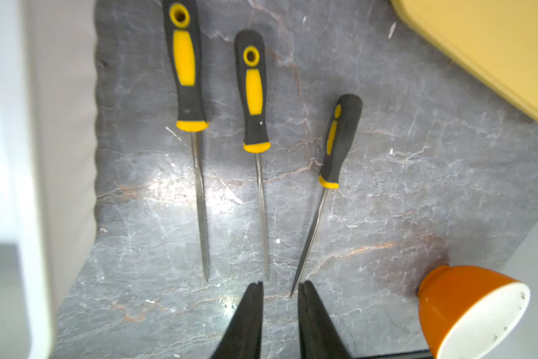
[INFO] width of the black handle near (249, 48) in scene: 0.6 inches
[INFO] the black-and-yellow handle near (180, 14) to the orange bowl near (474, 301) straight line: 12.2 inches
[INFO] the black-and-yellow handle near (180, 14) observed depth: 3.9 inches
